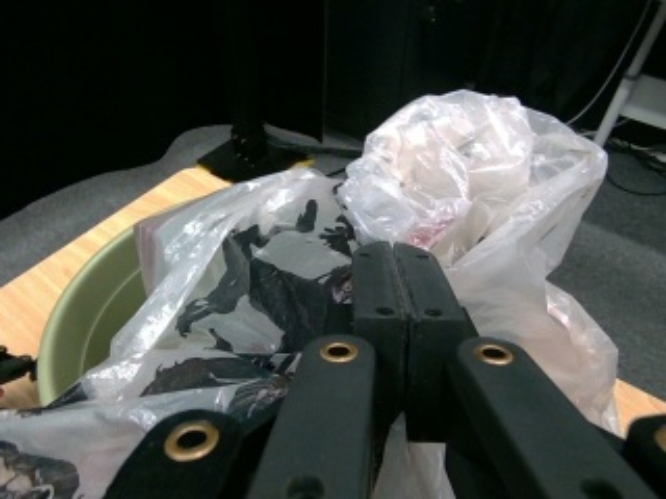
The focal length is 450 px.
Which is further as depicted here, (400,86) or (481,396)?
(400,86)

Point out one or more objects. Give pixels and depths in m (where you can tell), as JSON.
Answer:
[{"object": "bucket", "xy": [100, 312], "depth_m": 0.315}, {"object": "plastic bag", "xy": [473, 175]}]

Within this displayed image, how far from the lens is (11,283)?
0.55m

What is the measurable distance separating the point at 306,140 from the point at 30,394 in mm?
1382

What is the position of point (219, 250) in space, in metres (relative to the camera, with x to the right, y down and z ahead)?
(-0.040, 0.000, 0.163)

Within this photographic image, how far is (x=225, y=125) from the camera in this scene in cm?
174.8

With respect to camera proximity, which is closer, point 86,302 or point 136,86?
point 86,302

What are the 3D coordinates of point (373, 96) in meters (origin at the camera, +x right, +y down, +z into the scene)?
(0.145, -0.543, 1.599)

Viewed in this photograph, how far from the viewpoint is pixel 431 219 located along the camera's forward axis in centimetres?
15.2

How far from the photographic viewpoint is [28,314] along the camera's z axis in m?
0.52

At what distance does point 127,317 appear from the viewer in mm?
334

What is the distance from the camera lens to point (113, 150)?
1.43m

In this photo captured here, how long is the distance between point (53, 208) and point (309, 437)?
1.57m

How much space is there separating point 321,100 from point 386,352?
153.4 centimetres

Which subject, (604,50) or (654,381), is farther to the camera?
(604,50)

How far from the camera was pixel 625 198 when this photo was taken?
157.9 cm

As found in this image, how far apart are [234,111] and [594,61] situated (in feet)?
4.33

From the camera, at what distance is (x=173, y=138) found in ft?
5.21
